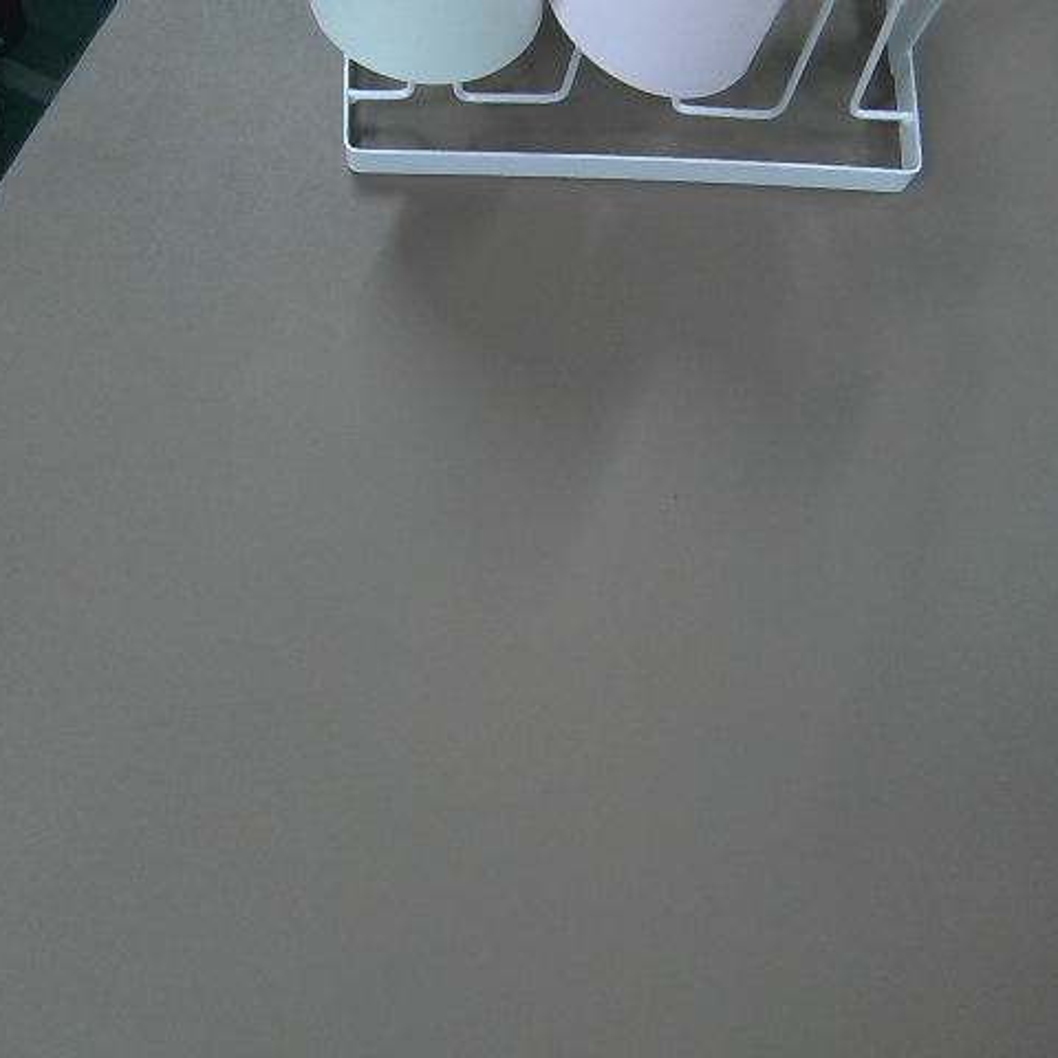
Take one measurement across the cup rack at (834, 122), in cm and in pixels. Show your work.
Real size: about 23.1 cm
Opposite edges: (344, 95), (918, 95)
Apparent size = 918 - 344 = 574 px
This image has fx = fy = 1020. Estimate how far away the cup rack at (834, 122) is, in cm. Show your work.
Distance from the camera = focal length * real size / apparent size = 1020 * 23.1 / 574 = 41.0 cm
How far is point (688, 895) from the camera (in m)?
0.352
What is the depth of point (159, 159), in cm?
39.4
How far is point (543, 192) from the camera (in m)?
0.405
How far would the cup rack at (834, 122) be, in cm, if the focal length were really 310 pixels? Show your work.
Distance from the camera = focal length * real size / apparent size = 310 * 23.1 / 574 = 12.5 cm
